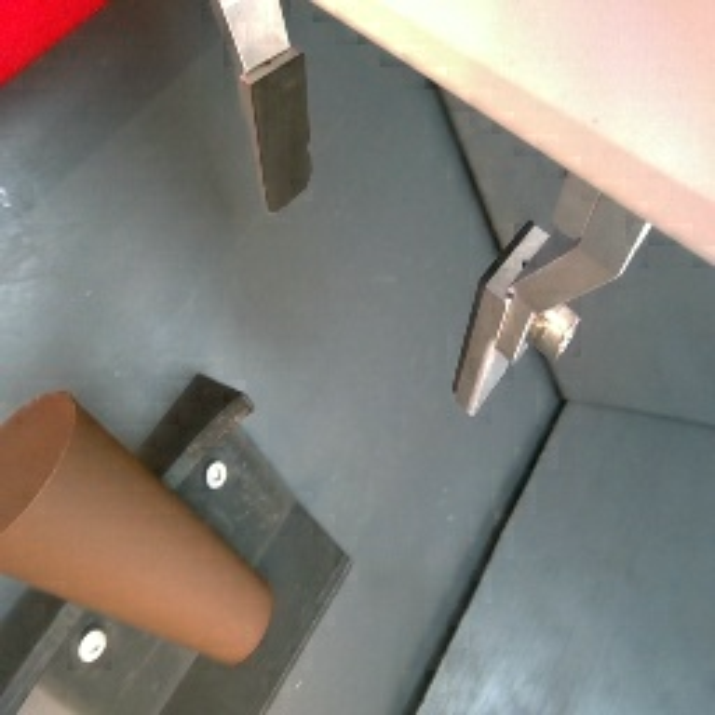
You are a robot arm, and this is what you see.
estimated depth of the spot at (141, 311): 208 mm
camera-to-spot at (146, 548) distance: 129 mm
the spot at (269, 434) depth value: 244 mm
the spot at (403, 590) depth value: 299 mm
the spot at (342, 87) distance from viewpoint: 260 mm
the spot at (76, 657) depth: 193 mm
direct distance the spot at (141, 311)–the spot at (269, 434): 82 mm
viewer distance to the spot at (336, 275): 263 mm
